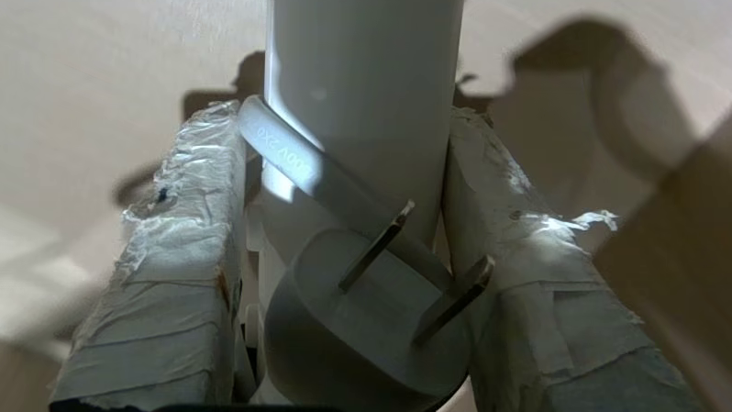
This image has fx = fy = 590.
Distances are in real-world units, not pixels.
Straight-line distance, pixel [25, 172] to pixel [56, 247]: 0.030m.
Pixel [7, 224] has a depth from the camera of 0.187m.
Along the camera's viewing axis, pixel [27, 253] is 0.195m out.
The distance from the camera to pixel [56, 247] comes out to 0.194m.
